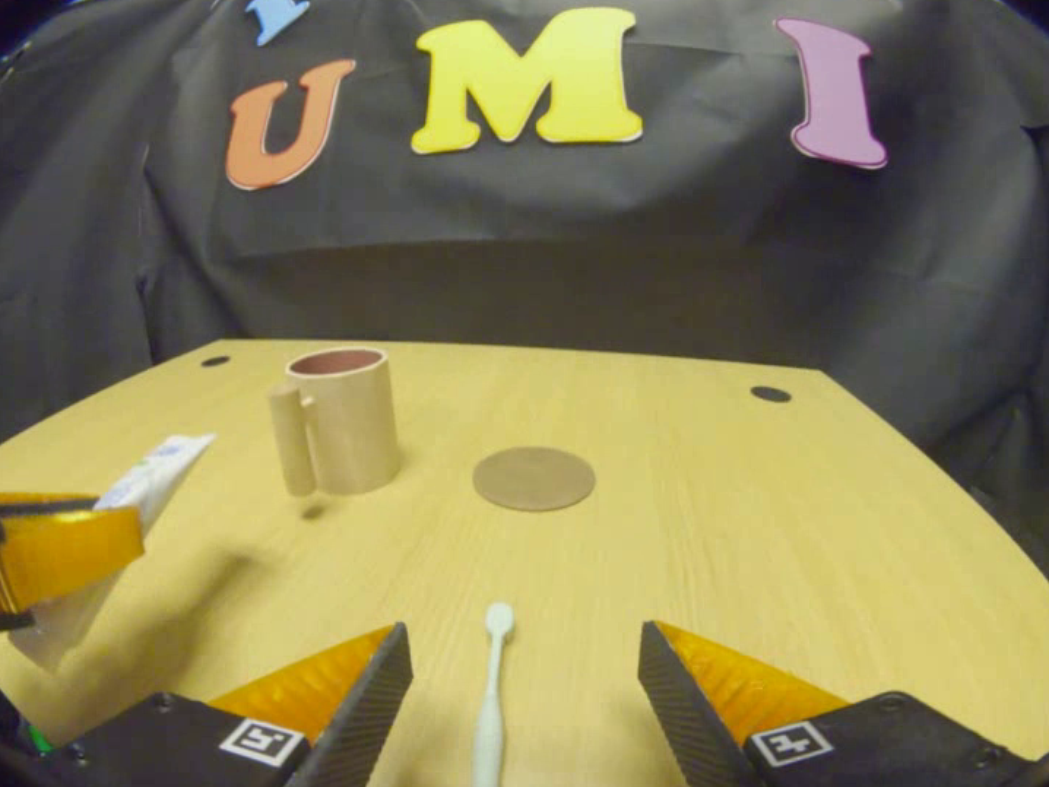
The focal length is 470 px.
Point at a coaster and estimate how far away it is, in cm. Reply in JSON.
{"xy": [532, 478], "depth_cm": 35.9}
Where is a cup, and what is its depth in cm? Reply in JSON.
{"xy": [330, 405], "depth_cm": 29.9}
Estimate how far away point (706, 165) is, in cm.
51.7
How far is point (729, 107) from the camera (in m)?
0.460
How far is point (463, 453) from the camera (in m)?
0.401
